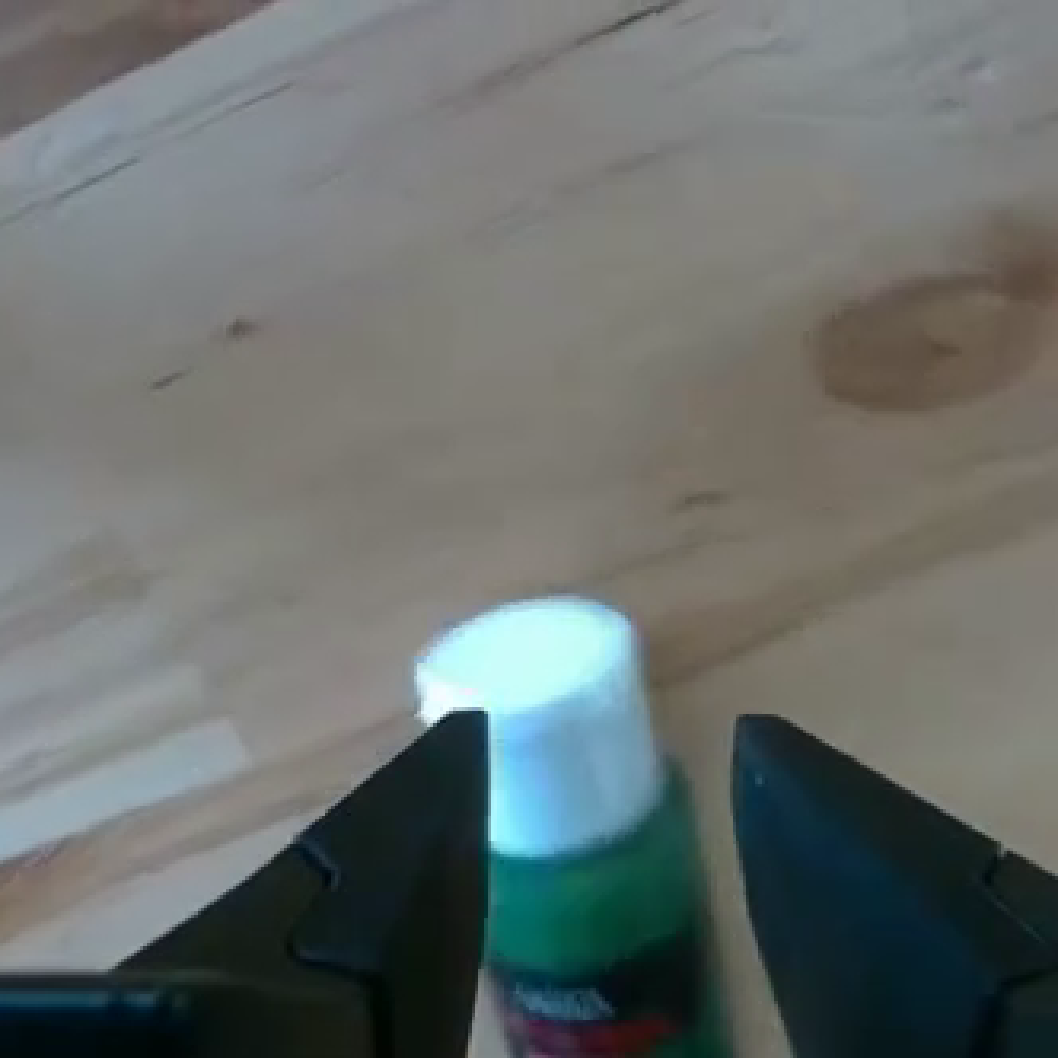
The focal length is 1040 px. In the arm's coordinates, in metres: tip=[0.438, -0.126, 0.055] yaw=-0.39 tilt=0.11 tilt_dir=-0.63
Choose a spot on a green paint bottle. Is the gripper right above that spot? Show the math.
Green paint bottle: pixel (584, 909)
Spot straight below the gripper: (581, 695)
Offset right in the picture ≈ 0.000 m
Offset up in the picture ≈ -0.027 m
Picture right, in the arm's axes = (cos(yaw), sin(yaw)) = (cos(-0.39), sin(-0.39)) = (0.925, -0.380)
Picture up, in the arm's axes = (-sin(yaw), cos(yaw)) = (0.380, 0.925)
Move = offset right · picture right + offset up · picture up = 0.000 · (0.925, -0.380) + (-0.027) · (0.380, 0.925) = (-0.010, -0.025) m
Target = tip + move = (0.438, -0.126) + (-0.010, -0.025) = (0.428, -0.151) m
Distance to move = √((-0.010)² + (-0.025)²) = 0.027 m
Lined up (within 0.02 m)? 0.027 ≥ 0.02, so no
